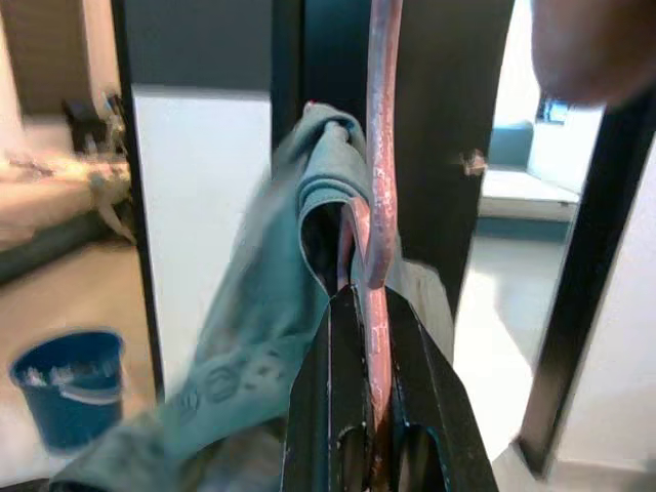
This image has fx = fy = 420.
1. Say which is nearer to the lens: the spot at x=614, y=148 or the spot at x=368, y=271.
spot at x=368, y=271
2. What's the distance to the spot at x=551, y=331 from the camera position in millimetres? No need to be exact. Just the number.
1077
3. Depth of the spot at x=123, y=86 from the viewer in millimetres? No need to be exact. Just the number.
902
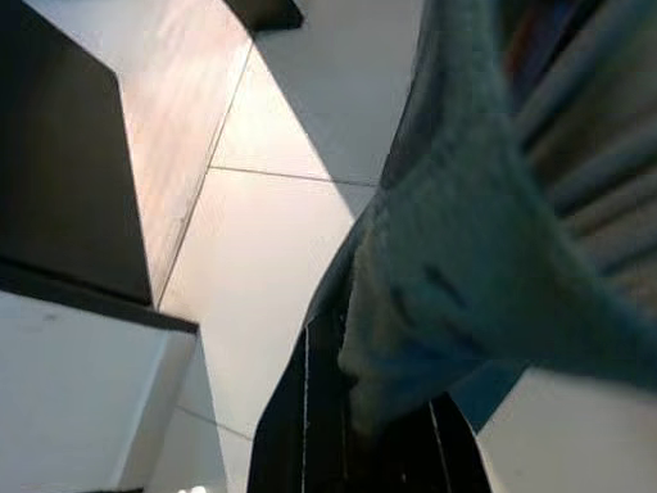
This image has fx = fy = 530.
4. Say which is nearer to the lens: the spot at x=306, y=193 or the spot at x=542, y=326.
spot at x=542, y=326
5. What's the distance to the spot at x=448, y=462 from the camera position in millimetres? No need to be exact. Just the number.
69
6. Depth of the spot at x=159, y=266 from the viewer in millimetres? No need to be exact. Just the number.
1111
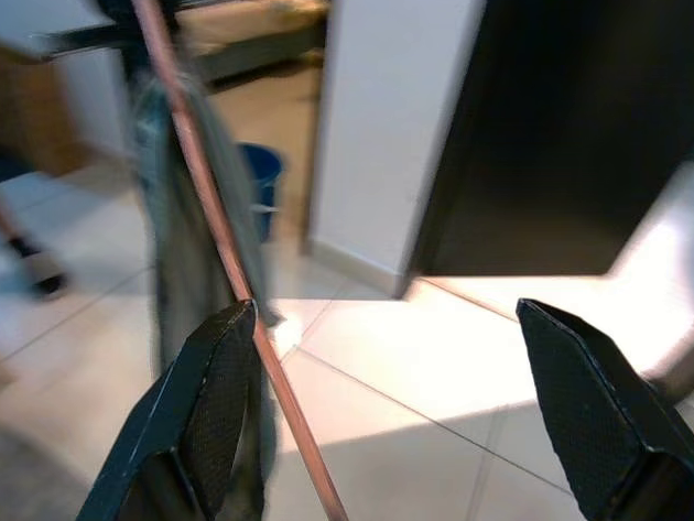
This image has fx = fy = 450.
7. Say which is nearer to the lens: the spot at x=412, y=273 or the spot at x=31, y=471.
spot at x=31, y=471
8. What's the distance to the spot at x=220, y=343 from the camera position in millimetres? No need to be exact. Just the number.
88
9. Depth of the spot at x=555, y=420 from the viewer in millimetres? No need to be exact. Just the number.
90
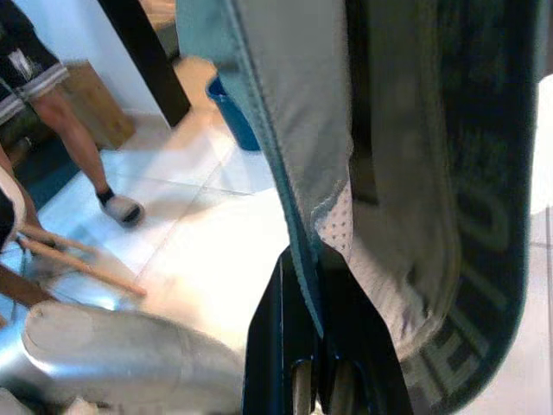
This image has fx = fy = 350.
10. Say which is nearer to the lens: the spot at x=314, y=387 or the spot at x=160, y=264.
spot at x=314, y=387
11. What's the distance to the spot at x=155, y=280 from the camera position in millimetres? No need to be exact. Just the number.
1101
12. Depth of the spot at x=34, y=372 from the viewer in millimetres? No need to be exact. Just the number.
292
